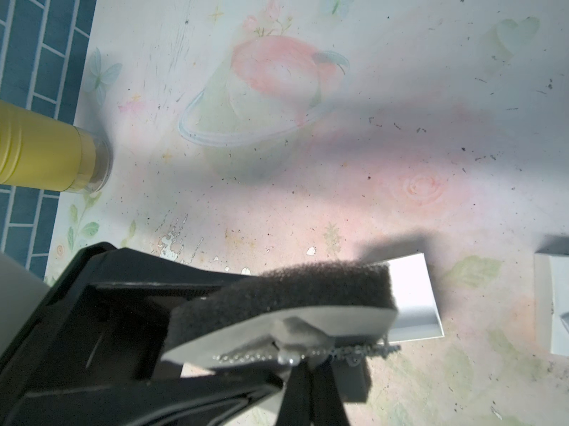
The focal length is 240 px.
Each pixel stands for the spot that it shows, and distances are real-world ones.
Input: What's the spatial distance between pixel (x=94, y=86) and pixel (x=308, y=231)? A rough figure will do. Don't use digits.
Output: fifty-three centimetres
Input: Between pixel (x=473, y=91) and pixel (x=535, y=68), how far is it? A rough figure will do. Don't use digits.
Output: five centimetres
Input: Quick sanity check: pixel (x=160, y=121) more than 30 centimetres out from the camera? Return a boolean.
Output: true
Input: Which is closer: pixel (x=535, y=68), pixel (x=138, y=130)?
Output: pixel (x=535, y=68)
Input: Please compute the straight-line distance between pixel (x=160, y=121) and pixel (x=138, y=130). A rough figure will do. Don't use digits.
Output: six centimetres
